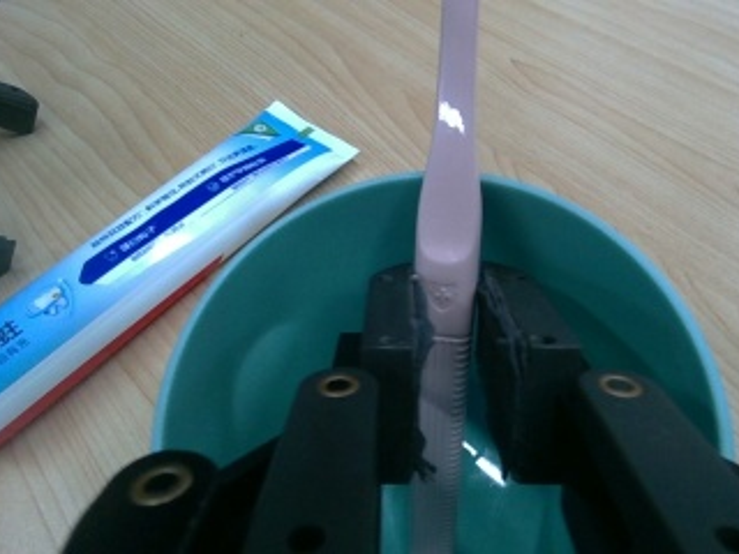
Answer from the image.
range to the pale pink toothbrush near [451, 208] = 91 millimetres
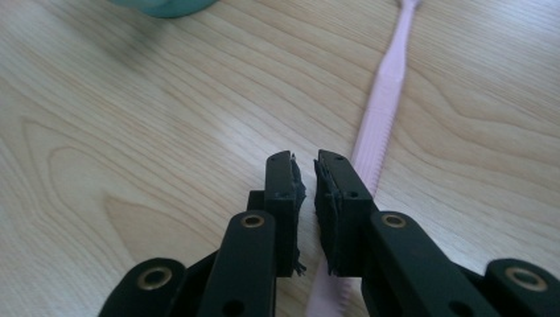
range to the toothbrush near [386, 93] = 132 millimetres
